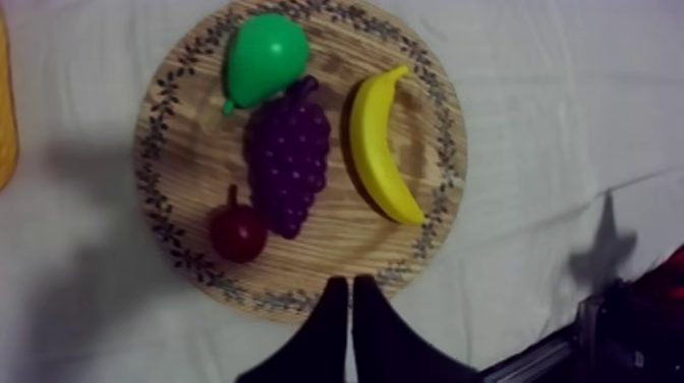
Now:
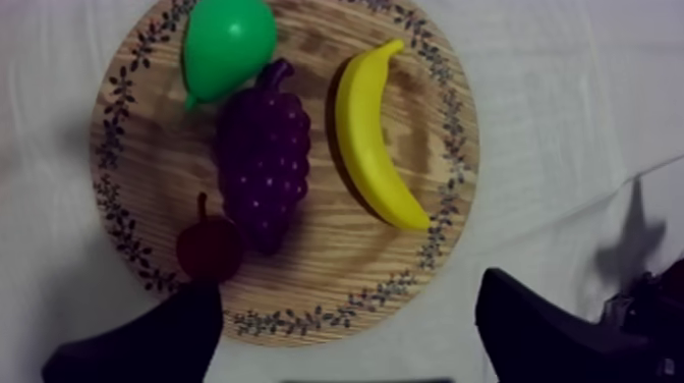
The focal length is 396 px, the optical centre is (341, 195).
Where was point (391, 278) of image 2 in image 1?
[389, 266]
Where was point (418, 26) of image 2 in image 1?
[420, 55]
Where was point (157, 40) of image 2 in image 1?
[202, 52]
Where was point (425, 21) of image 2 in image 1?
[426, 51]
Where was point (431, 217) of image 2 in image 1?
[425, 214]
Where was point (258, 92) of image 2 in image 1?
[290, 101]
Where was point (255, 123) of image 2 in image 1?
[288, 127]
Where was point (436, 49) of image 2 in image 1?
[434, 75]
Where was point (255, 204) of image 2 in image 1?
[284, 193]
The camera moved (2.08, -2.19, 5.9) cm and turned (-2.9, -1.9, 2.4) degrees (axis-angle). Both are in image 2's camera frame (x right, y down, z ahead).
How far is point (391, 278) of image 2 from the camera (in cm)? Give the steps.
Same point in image 1: (389, 266)
Lens distortion: small
With the camera's turn undone = (389, 266) rotated by (2.9, 1.9, -2.4) degrees = (404, 243)
Parallax in y = 243 - 278 = -35 px
Pixels from centre = 243 - 195 = 48 px
Depth = (focal length * move down - pixels from centre * move ahead) / parallax = (396 * (-2.19) - 48 * 5.9) / (-35) = (-867.24 - 283.2) / (-35) = -1150.44 / (-35) = 32.9 cm
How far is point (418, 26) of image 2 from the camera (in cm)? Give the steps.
Same point in image 1: (420, 55)
Lens distortion: too large to triangulate
Estimated depth ≈ 31.2 cm
